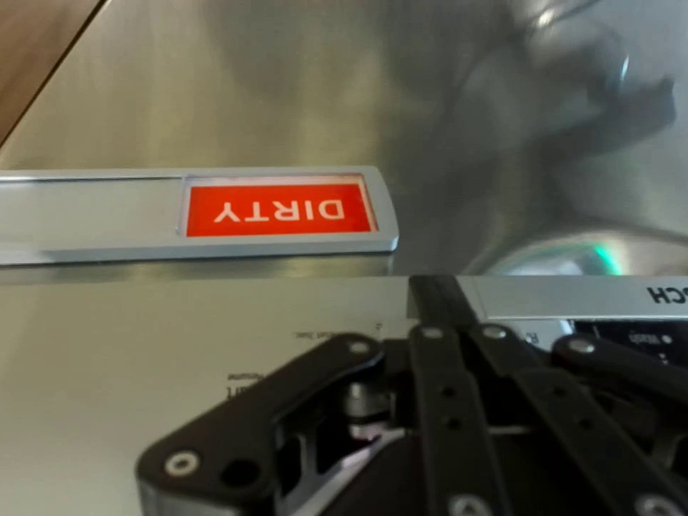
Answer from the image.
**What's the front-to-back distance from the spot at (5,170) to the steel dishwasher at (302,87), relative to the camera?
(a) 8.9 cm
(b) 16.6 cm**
(a) 8.9 cm

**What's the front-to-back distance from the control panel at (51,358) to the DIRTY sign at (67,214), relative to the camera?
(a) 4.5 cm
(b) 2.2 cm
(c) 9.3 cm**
(a) 4.5 cm

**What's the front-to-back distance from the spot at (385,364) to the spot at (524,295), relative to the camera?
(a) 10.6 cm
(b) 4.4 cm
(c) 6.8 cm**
(c) 6.8 cm

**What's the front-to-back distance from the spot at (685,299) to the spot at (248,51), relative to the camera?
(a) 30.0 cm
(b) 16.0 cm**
(b) 16.0 cm

